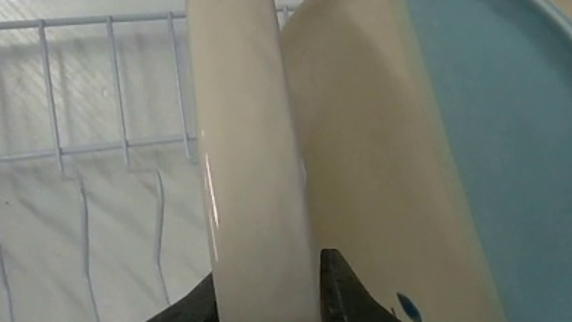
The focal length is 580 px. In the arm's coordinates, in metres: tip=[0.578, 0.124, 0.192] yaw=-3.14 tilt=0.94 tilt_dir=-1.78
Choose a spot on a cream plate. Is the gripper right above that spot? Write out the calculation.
Cream plate: at (253, 104)
Where the gripper would land: (215, 232)
Offset right in the picture ≈ -0.018 m, ignoring height (the point only appears right of the landing spot because of the viewpoint)
Offset up in the picture ≈ 0.031 m
Picture right, in the arm's axes = (cos(yaw), sin(yaw)) = (cos(-3.14), sin(-3.14)) = (-1.000, -0.002)
Picture up, in the arm's axes = (-sin(yaw), cos(yaw)) = (0.002, -1.000)
Move = offset right × picture right + offset up × picture up = -0.018 × (-1.000, -0.002) + 0.031 × (0.002, -1.000) = (0.018, -0.031) m
Target = tip + move = (0.578, 0.124) + (0.018, -0.031) = (0.596, 0.093) m
Length of the move = √(0.018² + (-0.031)²) = 0.036 m
Lined up (within 0.02 m)? 0.036 ≥ 0.02, so no
